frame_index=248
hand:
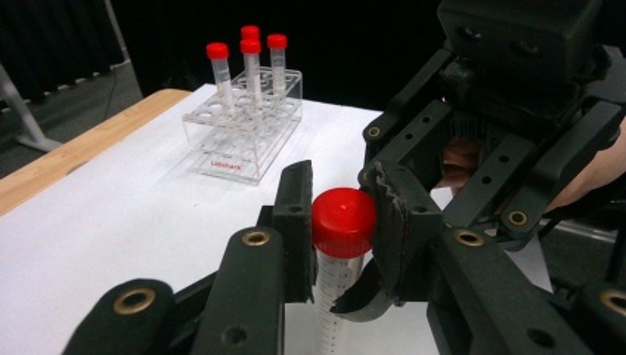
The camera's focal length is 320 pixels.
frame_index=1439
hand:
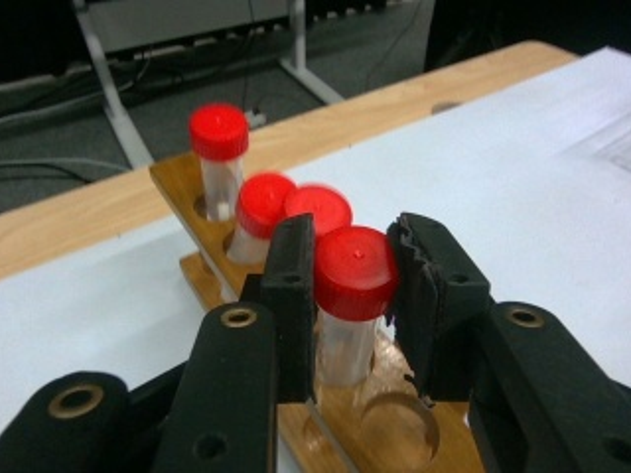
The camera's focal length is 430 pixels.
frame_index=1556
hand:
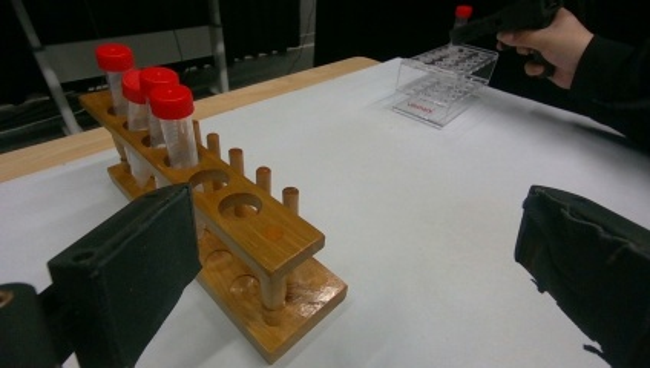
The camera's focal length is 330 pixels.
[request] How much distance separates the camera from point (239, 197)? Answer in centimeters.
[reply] 18.5 centimeters.
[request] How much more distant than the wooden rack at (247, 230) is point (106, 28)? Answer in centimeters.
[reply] 151.8 centimeters.
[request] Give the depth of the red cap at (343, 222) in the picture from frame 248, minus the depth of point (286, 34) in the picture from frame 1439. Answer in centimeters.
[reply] -206.7 centimeters.
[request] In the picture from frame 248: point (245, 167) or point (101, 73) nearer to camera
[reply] Point (245, 167).
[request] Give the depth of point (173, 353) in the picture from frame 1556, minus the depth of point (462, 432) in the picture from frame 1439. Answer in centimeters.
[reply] 7.5 centimeters.
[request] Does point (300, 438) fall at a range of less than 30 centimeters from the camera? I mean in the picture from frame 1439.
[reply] Yes.
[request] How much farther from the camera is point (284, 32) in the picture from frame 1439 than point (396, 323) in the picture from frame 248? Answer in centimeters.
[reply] 193.1 centimeters.
